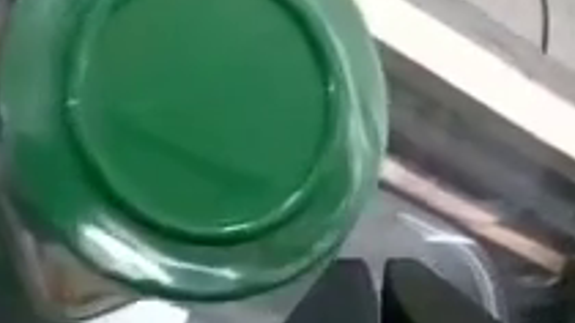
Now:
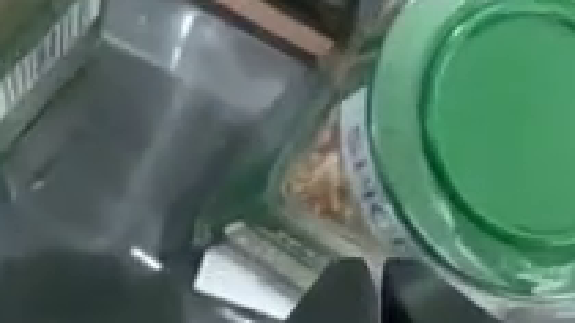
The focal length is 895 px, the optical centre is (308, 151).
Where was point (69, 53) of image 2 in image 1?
out of view
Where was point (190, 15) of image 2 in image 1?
out of view
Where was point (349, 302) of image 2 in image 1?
on the gripper
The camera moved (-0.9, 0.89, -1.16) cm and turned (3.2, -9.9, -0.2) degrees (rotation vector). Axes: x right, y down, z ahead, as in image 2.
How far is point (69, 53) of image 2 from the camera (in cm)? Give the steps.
In image 1: out of view, so can't triangulate
Depth by eye ≈ 17.8 cm
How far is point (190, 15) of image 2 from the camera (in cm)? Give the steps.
In image 1: out of view, so can't triangulate
Depth by eye ≈ 21.6 cm
